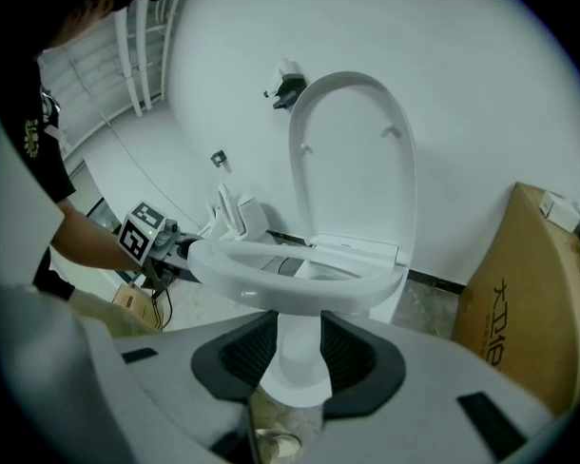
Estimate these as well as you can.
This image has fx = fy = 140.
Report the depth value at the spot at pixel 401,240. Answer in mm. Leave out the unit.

361

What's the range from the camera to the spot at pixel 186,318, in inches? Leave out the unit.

51.6

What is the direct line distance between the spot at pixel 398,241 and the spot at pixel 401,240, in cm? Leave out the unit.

1.5

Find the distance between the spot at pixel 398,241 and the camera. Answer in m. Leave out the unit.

0.374

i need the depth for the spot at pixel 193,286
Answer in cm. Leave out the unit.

172.4

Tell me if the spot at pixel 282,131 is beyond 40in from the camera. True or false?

false

